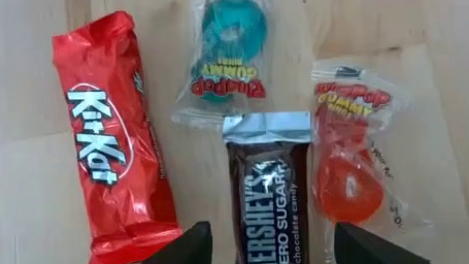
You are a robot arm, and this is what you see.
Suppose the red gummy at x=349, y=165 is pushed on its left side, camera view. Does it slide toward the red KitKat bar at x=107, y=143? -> no
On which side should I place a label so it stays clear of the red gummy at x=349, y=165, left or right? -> left
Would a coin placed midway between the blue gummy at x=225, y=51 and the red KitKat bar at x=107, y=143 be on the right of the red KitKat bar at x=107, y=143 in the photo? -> yes
